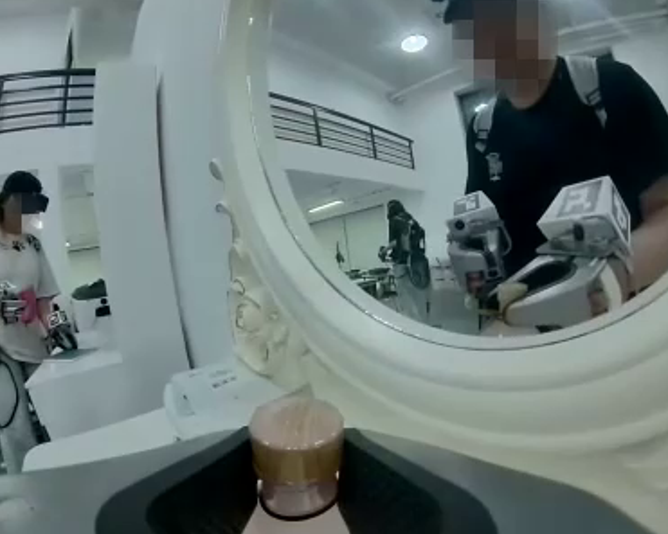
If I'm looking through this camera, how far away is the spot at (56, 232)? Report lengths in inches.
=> I'd estimate 77.2 in.
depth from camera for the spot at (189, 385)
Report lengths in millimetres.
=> It's roughly 328 mm from the lens.
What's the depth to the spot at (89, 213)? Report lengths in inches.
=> I'd estimate 101.3 in.
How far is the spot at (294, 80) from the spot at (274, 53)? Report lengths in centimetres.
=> approx 40.8 cm
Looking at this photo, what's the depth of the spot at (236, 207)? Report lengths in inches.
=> Somewhere near 12.5 in.
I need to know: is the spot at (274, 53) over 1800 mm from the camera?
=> yes
